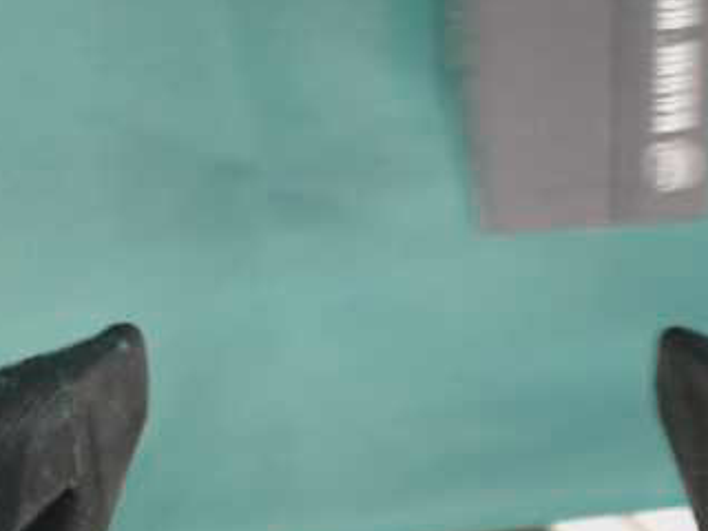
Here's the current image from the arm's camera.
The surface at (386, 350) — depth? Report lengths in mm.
About 429 mm from the camera.
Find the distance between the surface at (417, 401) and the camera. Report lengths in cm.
Looks like 43.9 cm.
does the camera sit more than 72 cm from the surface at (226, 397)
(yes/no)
no
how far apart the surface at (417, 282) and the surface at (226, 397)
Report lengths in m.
About 0.070 m apart.
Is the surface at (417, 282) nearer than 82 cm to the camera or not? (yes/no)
yes
